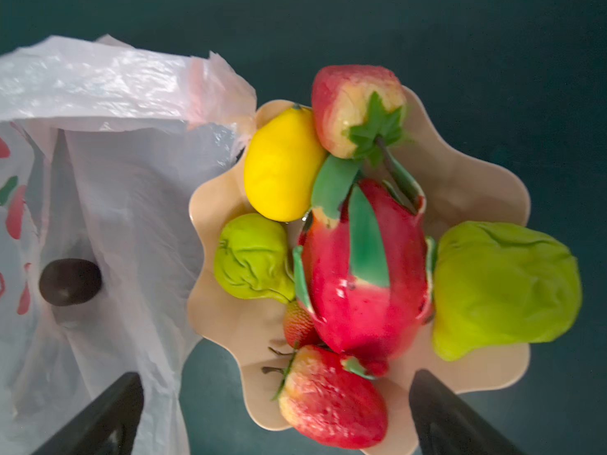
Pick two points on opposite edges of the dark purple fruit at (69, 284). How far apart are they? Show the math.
Actual size ~ 5.4 cm
Edge pixels: (66, 258), (73, 304)
Size in pixels = sqrt((73 - 66)**2 + (304 - 258)**2) = 47 px
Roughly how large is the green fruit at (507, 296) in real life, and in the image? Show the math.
Actual size ~ 5.8 cm
Edge pixels: (506, 343), (509, 223)
Size in pixels = sqrt((509 - 506)**2 + (343 - 223)**2) = 120 px
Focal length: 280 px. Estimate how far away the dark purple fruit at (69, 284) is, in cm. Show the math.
Distance = focal length * actual size / size in pixels = 280 * 5.4 / 47 = 32.2 cm
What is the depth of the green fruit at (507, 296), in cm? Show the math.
Distance = focal length * actual size / size in pixels = 280 * 5.8 / 120 = 13.5 cm
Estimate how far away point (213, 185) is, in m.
0.251
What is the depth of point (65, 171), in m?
0.393
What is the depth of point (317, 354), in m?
0.206
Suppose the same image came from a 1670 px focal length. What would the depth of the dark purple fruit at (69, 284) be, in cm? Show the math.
Distance = focal length * actual size / size in pixels = 1670 * 5.4 / 47 = 191.9 cm
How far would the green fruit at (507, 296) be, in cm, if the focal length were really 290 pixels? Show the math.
Distance = focal length * actual size / size in pixels = 290 * 5.8 / 120 = 14.0 cm
